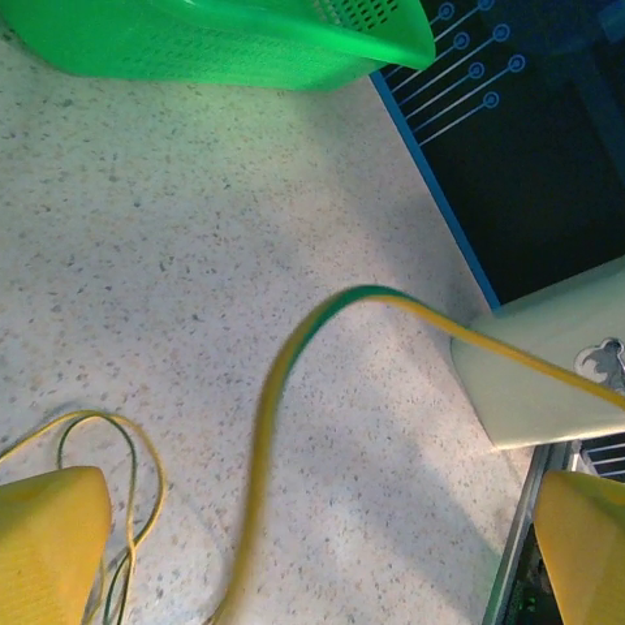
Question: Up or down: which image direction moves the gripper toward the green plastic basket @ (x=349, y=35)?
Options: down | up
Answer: up

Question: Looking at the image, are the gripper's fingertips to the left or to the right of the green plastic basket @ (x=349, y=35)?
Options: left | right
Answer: left

